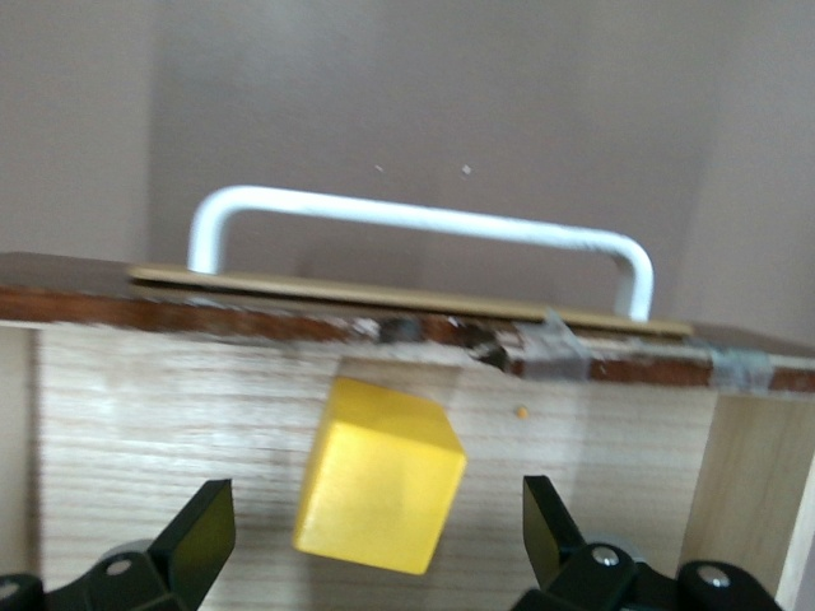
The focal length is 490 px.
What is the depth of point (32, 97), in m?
0.27
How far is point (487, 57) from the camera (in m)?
0.29
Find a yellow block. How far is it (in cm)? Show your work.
Pixel: (389, 458)
Edges: (361, 563), (405, 394)
Size in the image = √((405 − 361)² + (563 − 394)²) = 175 px
Actual size ≈ 6.5 cm
Depth = focal length × actual size / size in the image = 490 × 6.5 / 175 = 18.2 cm
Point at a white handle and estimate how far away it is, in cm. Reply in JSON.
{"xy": [634, 292], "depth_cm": 18.6}
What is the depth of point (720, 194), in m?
0.33
